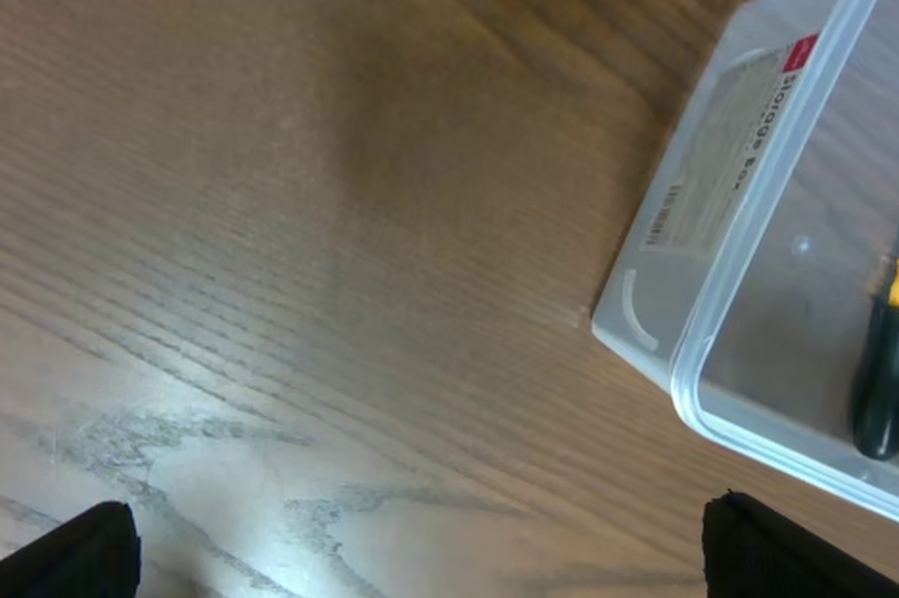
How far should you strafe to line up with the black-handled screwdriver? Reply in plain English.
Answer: The horizontal offset in the image from the tool tip to the black-handled screwdriver is 21.6 centimeters right.
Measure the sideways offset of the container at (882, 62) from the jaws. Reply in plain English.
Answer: The side offset from the fingertips to the container works out to 20.8 centimeters right.
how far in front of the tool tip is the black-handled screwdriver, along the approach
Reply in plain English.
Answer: Projected onto the approach axis, the distance from the fingertips to the black-handled screwdriver comes to 18.1 centimeters.
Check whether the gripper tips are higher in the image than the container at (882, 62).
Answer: No.
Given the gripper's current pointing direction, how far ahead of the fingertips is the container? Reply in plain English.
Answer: Along the tool axis, the container sits beyond the tool tip by 24.2 centimeters.
